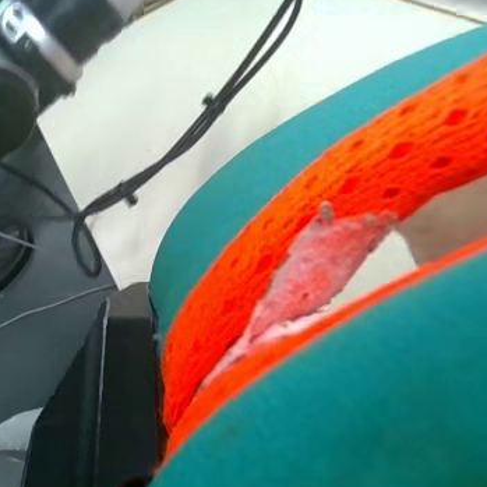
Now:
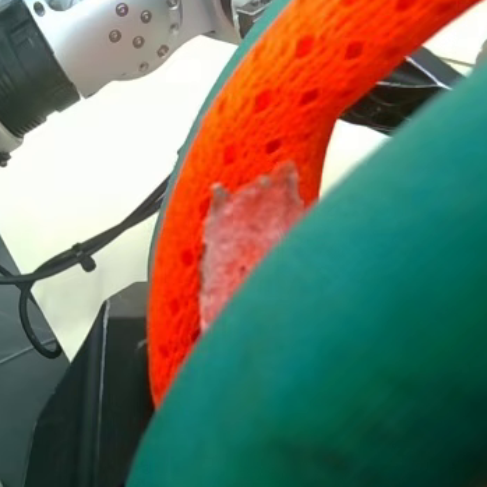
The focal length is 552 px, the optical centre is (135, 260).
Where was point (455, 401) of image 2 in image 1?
on the gripper
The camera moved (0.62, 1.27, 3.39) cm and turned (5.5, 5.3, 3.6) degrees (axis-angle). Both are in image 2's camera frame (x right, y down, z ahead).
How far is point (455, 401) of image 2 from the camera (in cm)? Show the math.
In image 1: it moves with the camera, so can't triangulate
Depth ≈ 4.9 cm
